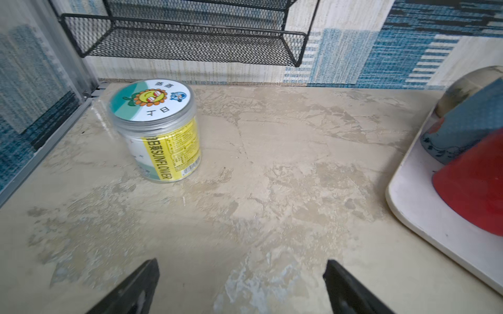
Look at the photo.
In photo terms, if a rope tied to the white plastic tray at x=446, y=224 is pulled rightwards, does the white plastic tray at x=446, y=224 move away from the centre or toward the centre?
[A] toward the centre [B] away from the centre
B
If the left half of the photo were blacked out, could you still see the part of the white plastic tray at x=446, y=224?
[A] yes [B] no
A
